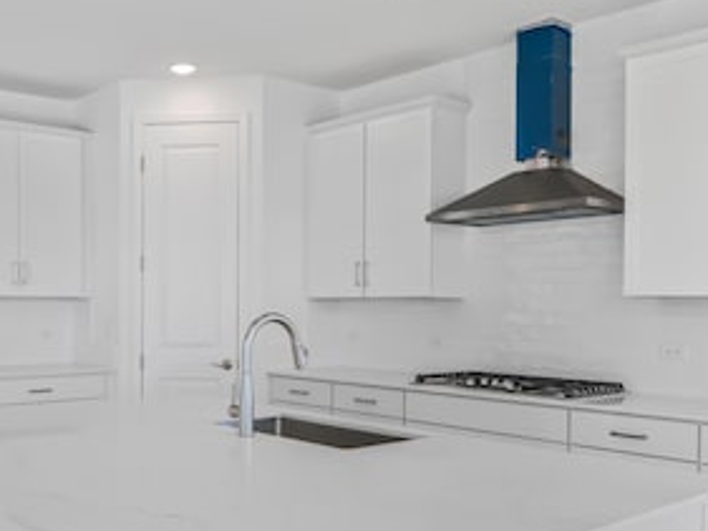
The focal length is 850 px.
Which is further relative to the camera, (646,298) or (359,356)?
(359,356)

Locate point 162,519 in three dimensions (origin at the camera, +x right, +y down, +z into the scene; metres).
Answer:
(-0.35, 0.46, 1.47)

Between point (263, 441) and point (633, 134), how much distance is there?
2.33m

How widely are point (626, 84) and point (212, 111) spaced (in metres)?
2.30

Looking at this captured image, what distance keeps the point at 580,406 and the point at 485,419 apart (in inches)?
18.2

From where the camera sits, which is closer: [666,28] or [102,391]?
[666,28]

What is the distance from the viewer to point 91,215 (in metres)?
5.20

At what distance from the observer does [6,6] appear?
12.2 ft

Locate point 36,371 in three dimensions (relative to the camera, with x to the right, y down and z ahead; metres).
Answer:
(-1.87, 0.62, 4.73)

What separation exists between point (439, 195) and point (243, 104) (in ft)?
4.28

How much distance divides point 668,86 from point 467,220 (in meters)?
1.07

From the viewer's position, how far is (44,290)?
501 centimetres

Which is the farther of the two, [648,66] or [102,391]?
[102,391]

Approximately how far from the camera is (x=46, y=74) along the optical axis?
4834mm

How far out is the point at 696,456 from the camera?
334cm

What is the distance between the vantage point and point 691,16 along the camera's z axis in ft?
13.3

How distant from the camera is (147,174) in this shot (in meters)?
5.02

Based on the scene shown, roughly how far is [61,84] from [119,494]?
13.1ft

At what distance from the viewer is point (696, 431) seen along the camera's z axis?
3341 mm

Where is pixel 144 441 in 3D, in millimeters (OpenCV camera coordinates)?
(-582, 490, 2261)

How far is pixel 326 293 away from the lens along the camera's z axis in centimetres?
513
